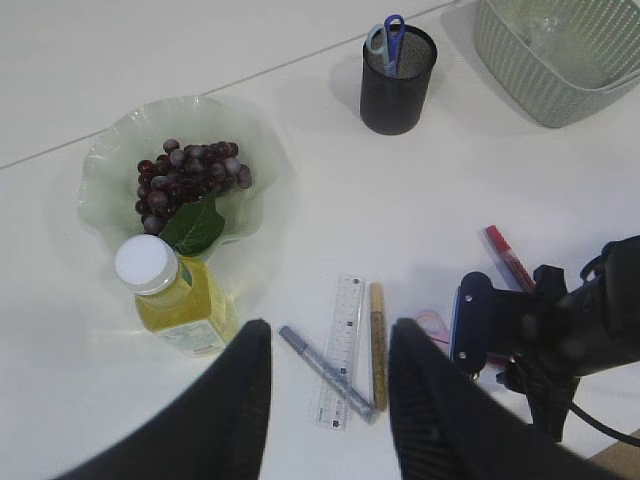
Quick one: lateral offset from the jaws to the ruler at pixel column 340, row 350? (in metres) Right by 0.016 metres.
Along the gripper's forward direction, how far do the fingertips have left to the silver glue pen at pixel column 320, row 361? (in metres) Roughly 0.319 metres.
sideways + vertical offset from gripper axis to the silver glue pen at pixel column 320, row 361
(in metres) Left by 0.005 metres / down by 0.240 metres.
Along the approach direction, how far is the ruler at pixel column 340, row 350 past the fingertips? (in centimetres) Roughly 33.0 centimetres.
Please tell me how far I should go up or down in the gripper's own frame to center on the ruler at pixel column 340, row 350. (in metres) Down by 0.235 metres.
